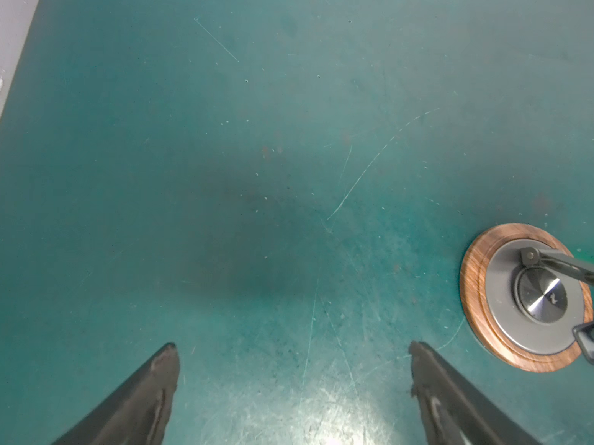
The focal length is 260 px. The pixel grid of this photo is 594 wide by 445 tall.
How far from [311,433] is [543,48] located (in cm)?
34.8

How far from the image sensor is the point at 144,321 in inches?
6.24

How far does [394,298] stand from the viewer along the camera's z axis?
176 millimetres

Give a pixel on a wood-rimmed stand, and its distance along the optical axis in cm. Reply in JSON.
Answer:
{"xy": [525, 297], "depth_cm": 17.2}

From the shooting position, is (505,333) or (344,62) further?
(344,62)

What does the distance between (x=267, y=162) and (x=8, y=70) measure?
0.635ft

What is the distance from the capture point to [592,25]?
0.790 feet

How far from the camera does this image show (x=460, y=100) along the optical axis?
21.0 cm

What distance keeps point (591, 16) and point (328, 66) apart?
0.269 metres

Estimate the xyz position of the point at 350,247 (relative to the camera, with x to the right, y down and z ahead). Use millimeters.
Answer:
(37, 16, 179)

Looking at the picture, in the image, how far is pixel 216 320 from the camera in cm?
16.3

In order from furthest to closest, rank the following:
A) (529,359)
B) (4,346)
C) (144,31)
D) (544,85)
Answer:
(544,85)
(144,31)
(529,359)
(4,346)

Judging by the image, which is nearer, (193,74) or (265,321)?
(265,321)

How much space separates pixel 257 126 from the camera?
0.621 ft

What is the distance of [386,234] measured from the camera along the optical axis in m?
0.183

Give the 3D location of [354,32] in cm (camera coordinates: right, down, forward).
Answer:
(4.8, -15.0, 21.3)

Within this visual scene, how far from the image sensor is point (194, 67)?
0.634ft

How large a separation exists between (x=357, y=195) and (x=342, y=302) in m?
0.071
